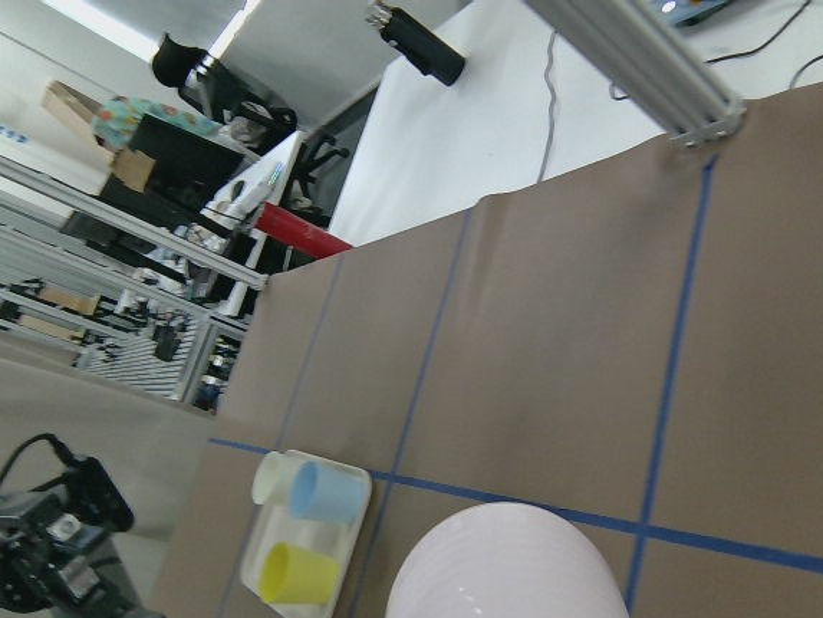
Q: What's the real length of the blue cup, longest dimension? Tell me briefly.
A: Roughly 9.8 cm.
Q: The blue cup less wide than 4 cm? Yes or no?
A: no
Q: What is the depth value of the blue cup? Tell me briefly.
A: Around 83.7 cm.
